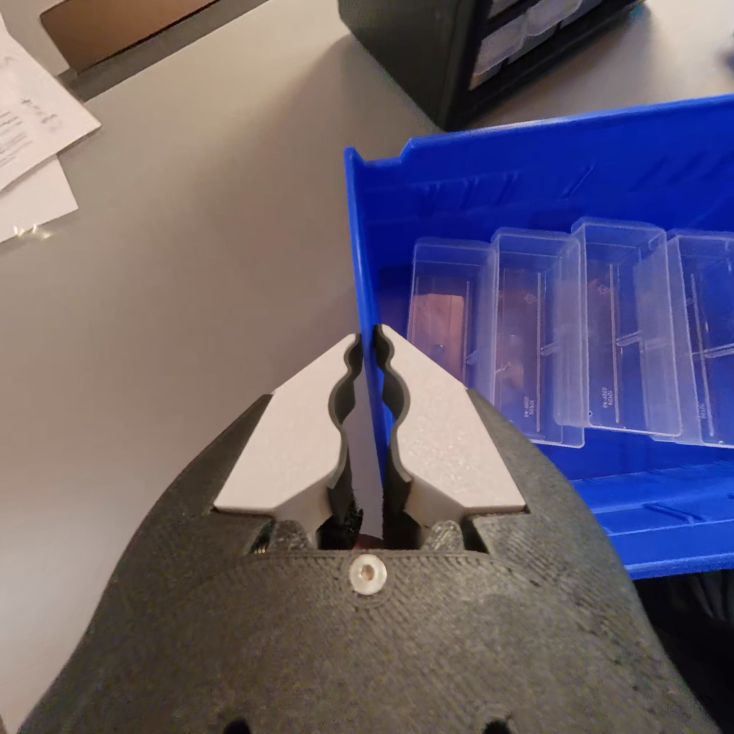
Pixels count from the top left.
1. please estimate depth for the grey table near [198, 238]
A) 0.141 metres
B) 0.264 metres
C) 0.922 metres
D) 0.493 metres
B
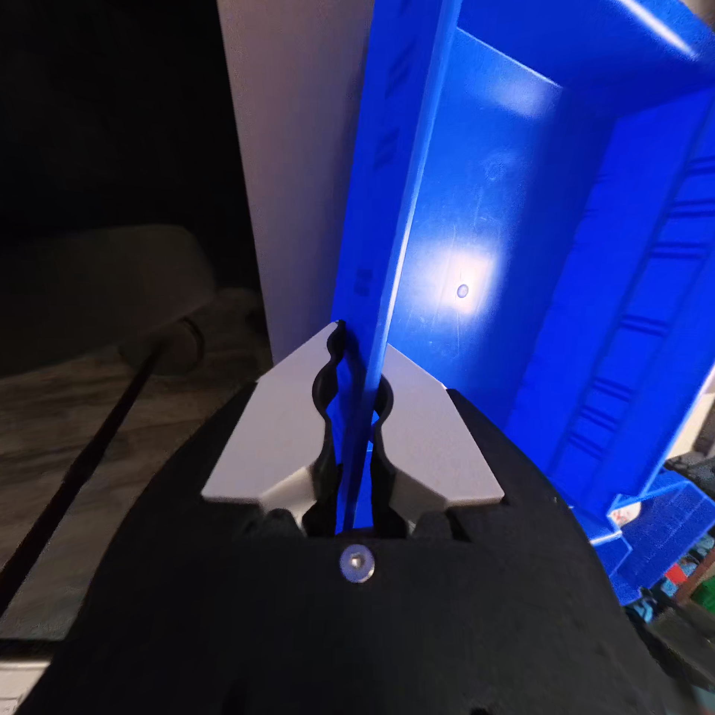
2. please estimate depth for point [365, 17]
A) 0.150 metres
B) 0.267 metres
A
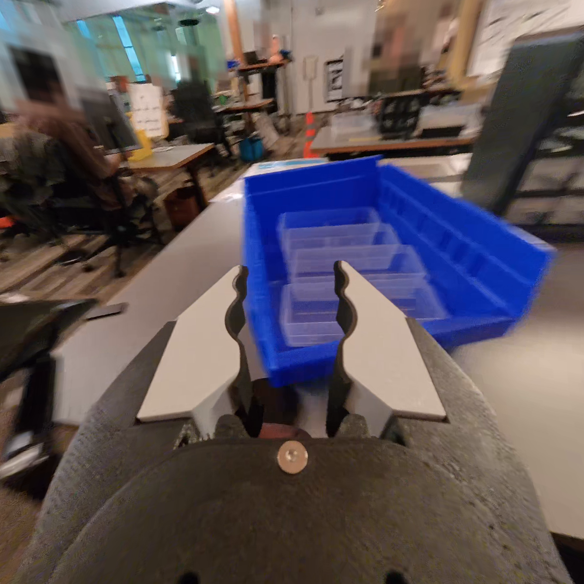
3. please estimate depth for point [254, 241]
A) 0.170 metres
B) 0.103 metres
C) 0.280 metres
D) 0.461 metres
C
